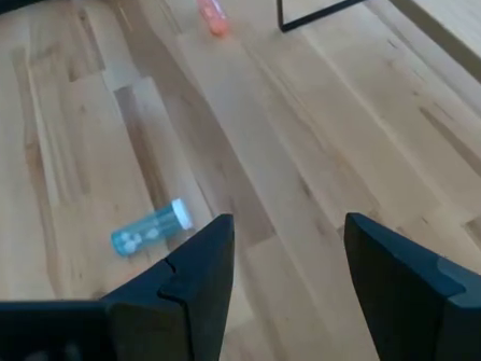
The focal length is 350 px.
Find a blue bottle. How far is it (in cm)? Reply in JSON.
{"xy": [150, 229], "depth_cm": 28.8}
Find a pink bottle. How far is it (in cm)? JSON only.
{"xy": [210, 10], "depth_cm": 41.6}
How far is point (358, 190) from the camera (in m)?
0.30
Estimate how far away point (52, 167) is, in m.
0.34
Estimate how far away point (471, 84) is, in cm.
34.9
